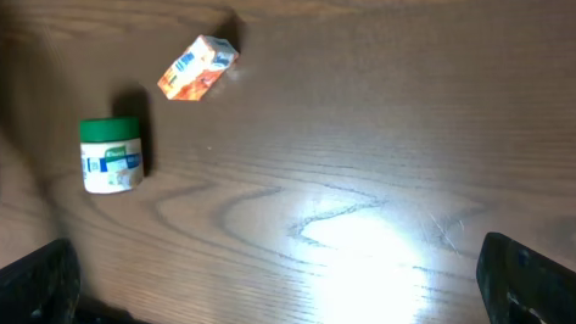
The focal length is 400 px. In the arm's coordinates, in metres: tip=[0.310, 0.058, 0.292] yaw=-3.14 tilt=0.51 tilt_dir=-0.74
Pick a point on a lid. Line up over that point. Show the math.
Lid: at (119, 128)
Where the gripper would land: (395, 136)
Offset right in the image ≈ -0.298 m
Offset up in the image ≈ -0.002 m
Image right, in the arm's axes = (cos(yaw), sin(yaw)) = (cos(-3.14), sin(-3.14)) = (-1.000, -0.002)
Image up, in the arm's axes = (-sin(yaw), cos(yaw)) = (0.002, -1.000)
Move = offset right × image right + offset up × image up = -0.298 × (-1.000, -0.002) + (-0.002) × (0.002, -1.000) = (0.298, 0.003) m
New position = tip + move = (0.310, 0.058) + (0.298, 0.003) = (0.608, 0.061) m
Length of the move = √(0.298² + 0.003²) = 0.298 m
Lined up already (within 0.02 m)? 0.298 ≥ 0.02, so no
